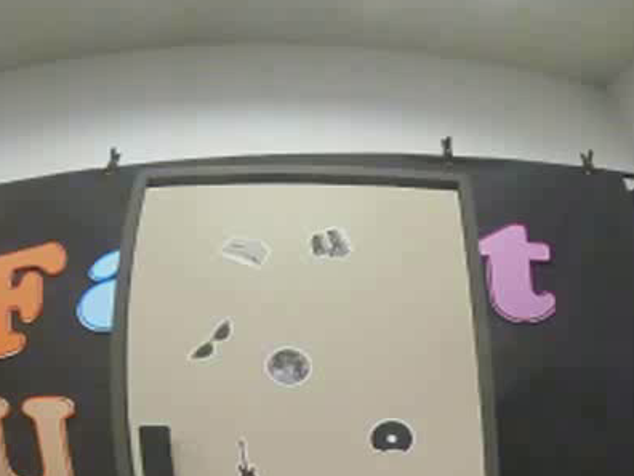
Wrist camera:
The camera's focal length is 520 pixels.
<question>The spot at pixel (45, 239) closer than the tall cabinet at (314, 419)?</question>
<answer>no</answer>
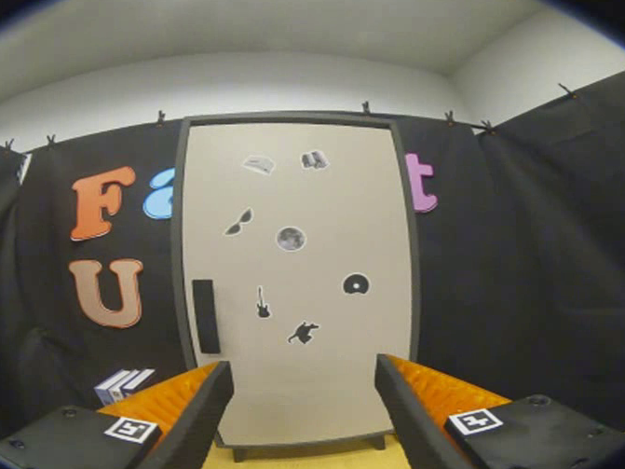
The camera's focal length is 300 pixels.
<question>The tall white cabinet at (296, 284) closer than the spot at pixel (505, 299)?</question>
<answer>yes</answer>
